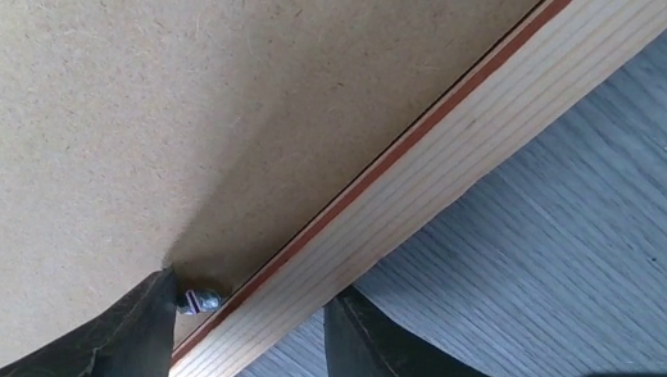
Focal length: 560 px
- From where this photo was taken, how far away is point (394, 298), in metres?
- The camera is 0.153 metres from point (394, 298).
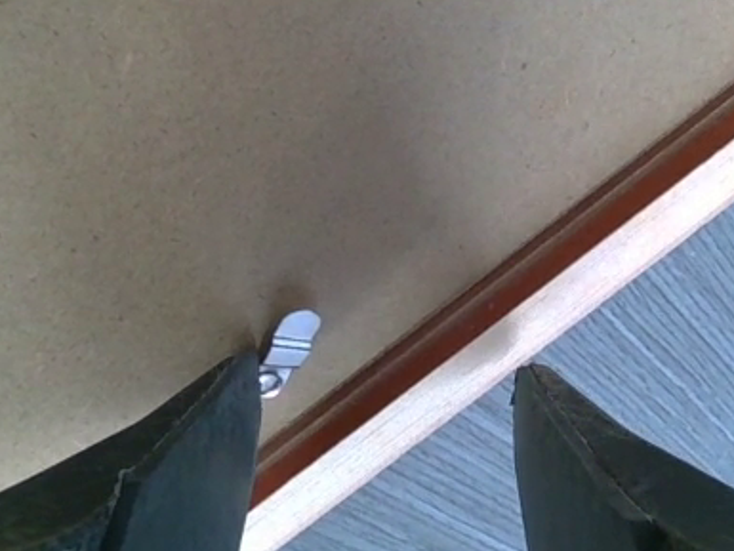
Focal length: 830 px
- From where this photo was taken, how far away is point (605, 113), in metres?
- The camera is 0.155 metres from point (605, 113).
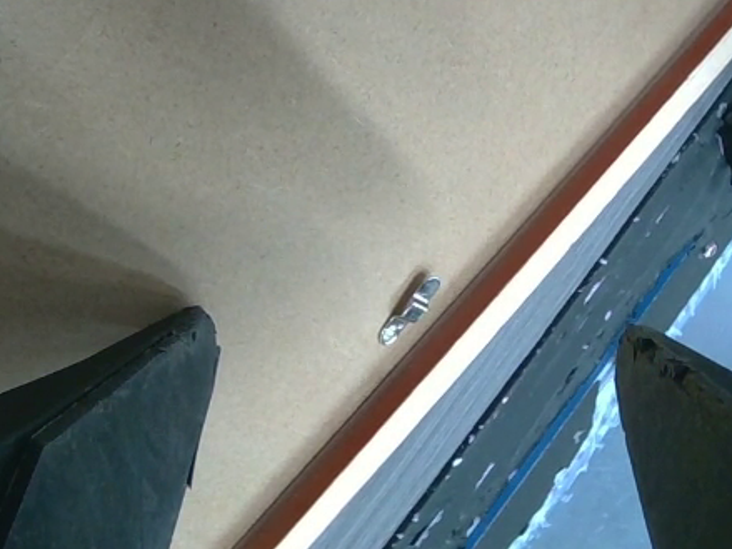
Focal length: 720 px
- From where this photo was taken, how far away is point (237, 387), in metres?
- The camera is 0.173 metres from point (237, 387).
